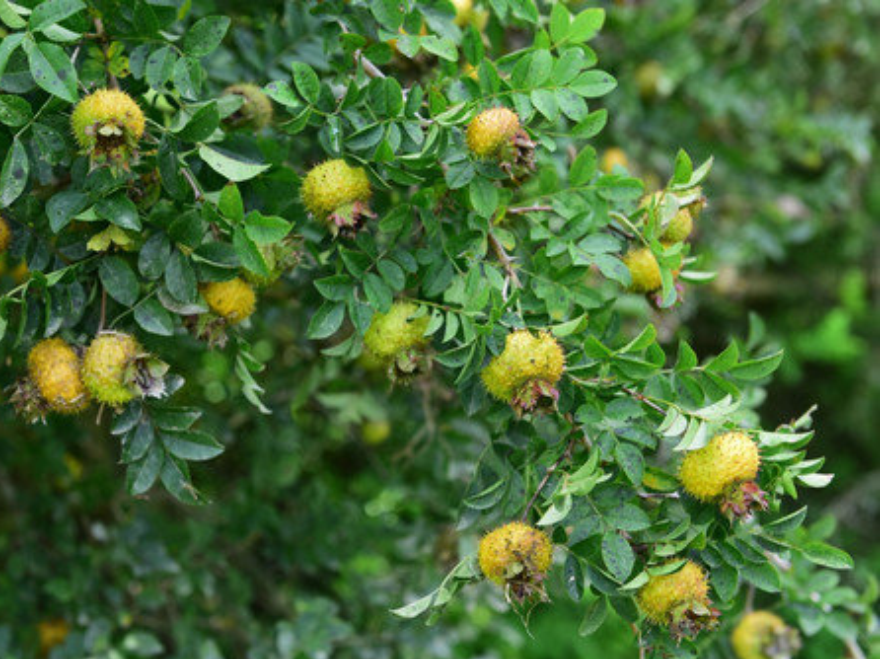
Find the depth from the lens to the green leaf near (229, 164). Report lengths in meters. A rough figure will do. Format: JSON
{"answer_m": 0.65}
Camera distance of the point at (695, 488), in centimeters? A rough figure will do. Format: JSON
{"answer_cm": 64}
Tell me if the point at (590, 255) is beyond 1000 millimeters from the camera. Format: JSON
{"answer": false}
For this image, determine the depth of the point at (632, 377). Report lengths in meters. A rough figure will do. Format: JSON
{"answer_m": 0.65}
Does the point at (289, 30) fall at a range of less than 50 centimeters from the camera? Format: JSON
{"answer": false}
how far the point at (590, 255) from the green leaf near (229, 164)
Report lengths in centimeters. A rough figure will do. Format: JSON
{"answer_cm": 16}
